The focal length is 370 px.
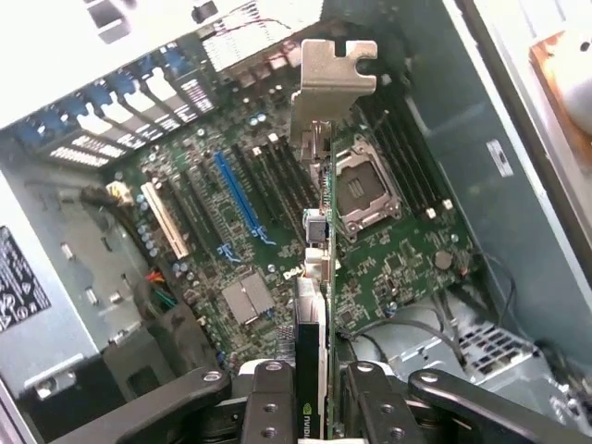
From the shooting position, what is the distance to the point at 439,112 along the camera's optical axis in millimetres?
346

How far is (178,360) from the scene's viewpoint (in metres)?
0.299

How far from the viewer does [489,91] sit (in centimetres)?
25.0

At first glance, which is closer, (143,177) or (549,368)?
(549,368)

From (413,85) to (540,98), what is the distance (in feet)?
0.587

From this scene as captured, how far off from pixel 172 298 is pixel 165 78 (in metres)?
0.211

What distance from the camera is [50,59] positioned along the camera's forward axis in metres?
0.402

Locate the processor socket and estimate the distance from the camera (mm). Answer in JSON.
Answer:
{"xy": [368, 190], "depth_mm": 395}

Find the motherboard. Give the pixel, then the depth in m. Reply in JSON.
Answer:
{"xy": [407, 259], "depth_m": 0.402}

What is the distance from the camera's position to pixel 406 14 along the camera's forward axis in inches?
12.30

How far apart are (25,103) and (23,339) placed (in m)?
0.160

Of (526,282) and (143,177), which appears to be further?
(143,177)

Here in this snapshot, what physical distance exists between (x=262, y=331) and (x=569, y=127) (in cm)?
42.7

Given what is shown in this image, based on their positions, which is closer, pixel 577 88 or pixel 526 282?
pixel 526 282

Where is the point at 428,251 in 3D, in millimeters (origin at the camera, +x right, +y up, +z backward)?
(148, -28, -402)

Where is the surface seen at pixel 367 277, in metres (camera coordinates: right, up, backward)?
(0.080, -0.057, -0.402)

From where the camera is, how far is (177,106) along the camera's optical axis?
33.4 cm

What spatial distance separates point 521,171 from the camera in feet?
0.889

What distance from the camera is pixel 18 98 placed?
23.8 centimetres
